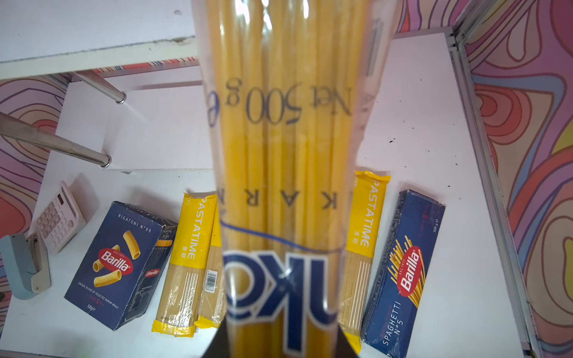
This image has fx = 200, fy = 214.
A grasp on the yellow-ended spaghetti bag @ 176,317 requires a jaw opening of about 8cm.
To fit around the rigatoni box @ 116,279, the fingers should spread 16cm.
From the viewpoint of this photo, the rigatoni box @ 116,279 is 40cm away.
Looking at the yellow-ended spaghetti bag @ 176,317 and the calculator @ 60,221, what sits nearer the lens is the yellow-ended spaghetti bag.
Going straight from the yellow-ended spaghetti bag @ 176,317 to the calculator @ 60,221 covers 40cm.
